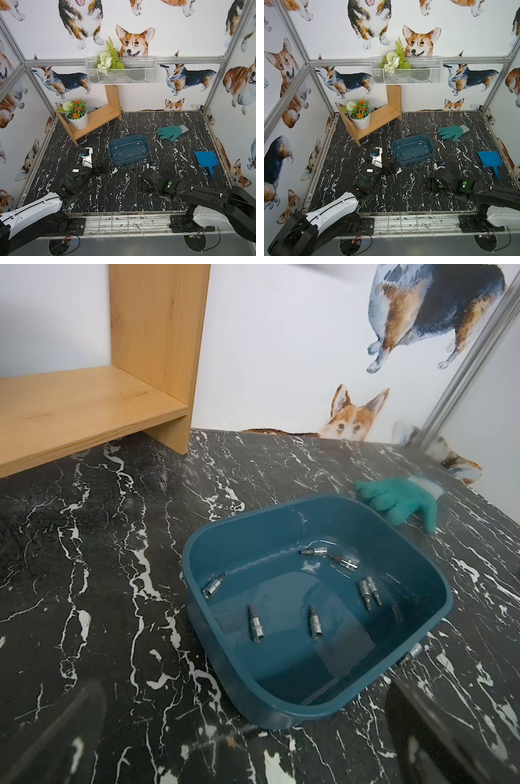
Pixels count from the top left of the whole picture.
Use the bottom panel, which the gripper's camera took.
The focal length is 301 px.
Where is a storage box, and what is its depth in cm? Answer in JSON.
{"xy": [291, 712], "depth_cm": 17.6}
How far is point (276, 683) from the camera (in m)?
0.247
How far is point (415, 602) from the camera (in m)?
0.327
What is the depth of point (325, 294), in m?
0.503
